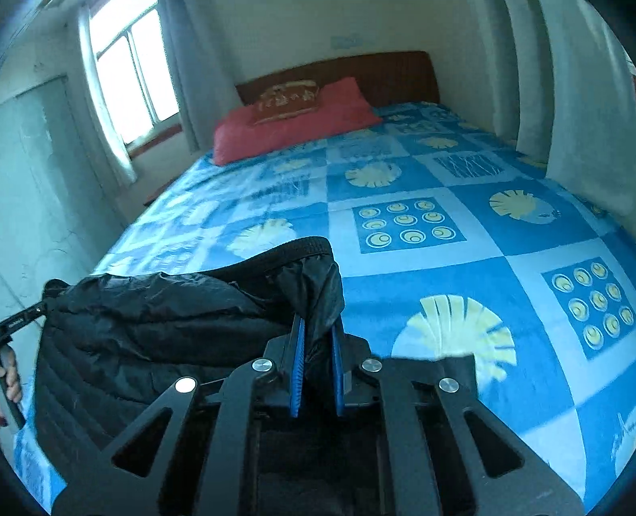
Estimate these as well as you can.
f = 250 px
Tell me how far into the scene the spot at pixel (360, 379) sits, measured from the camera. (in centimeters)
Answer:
About 7 centimeters
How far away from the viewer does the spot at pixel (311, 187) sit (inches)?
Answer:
About 23 inches
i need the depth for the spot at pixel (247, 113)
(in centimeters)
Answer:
About 107 centimeters
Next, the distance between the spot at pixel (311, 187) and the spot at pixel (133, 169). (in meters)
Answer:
About 1.85 meters
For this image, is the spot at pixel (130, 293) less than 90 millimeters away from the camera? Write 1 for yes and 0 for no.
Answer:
0
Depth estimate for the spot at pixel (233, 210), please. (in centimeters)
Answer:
About 60 centimeters
